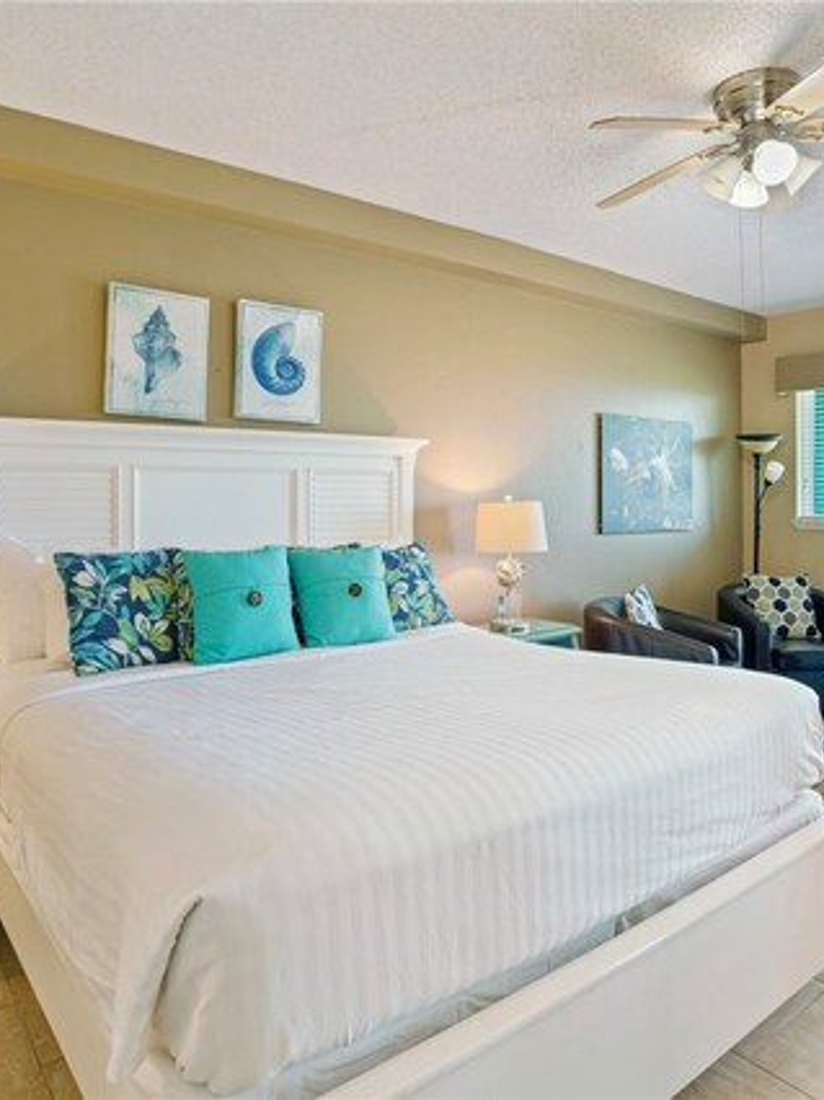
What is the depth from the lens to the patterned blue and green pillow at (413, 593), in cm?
326.0
